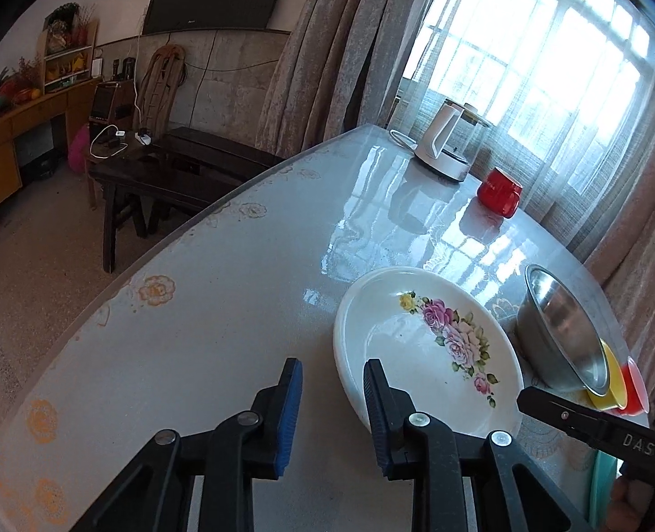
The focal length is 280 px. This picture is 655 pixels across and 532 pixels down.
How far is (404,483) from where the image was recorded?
112mm

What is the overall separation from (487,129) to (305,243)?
1005mm

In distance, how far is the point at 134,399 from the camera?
4.11 inches

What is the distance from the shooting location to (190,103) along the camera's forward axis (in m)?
1.163

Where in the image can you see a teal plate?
(603,487)

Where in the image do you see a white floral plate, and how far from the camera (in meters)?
(424, 353), 0.172 meters

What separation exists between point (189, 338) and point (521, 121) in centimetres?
117.7

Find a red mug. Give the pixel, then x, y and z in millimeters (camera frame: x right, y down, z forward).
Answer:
[500, 193], at (357, -160, 480)

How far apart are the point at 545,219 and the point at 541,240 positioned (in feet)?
1.630

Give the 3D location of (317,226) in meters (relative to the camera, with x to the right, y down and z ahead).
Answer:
(-0.009, -0.037, 0.257)

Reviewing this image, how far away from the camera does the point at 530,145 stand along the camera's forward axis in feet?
2.519

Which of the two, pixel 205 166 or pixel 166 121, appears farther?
pixel 166 121

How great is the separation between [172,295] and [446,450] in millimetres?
170

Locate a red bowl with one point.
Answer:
(637, 389)

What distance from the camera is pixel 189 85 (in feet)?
3.637

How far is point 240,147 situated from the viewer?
1.179m

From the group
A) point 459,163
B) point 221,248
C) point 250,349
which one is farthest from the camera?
point 459,163

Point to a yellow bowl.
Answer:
(608, 397)

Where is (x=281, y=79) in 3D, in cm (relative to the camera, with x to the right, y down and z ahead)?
(-18.6, -76.1, 91.7)

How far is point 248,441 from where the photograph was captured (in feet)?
0.215

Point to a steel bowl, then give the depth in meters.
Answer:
[563, 335], 0.247 meters

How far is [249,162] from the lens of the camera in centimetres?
105.6

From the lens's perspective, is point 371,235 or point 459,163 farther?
point 459,163
